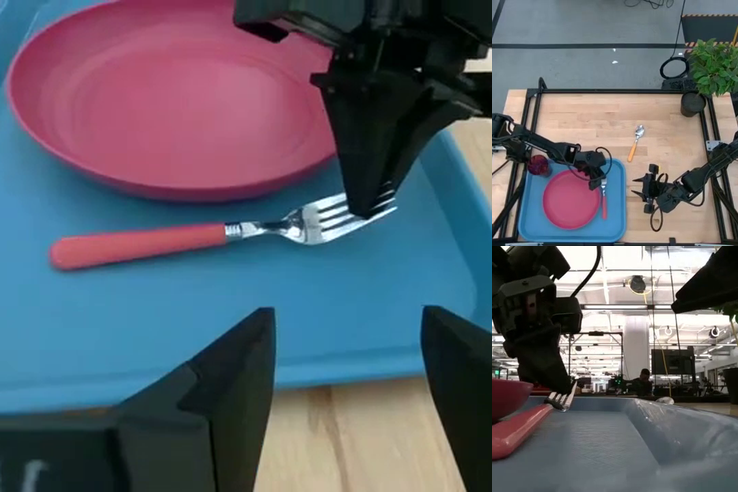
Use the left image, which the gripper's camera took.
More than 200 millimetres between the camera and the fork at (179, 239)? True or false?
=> true
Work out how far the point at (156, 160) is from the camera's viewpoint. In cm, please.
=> about 30.3 centimetres
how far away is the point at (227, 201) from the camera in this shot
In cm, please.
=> about 28.7 centimetres
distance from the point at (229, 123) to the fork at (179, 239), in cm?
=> about 11.9 centimetres
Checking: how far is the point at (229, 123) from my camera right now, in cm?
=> about 33.3 centimetres
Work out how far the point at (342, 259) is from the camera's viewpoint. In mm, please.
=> about 260 millimetres
